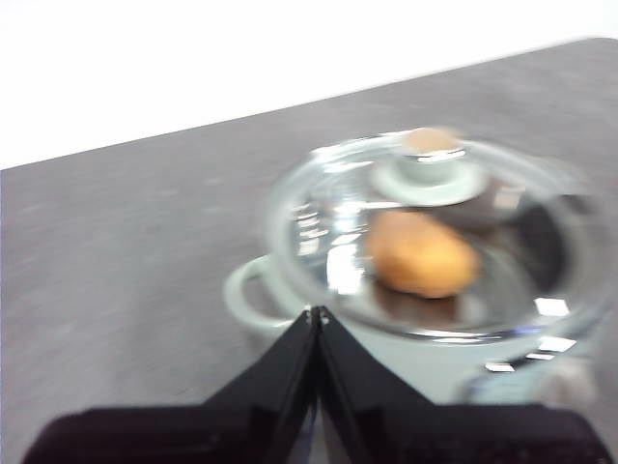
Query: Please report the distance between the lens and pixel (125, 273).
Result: 493 mm
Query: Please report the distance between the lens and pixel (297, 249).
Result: 313 mm
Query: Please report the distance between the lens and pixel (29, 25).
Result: 612 mm
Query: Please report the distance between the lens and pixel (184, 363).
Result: 395 mm
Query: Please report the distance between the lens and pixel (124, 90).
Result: 708 mm
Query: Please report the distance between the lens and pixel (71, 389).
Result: 383 mm
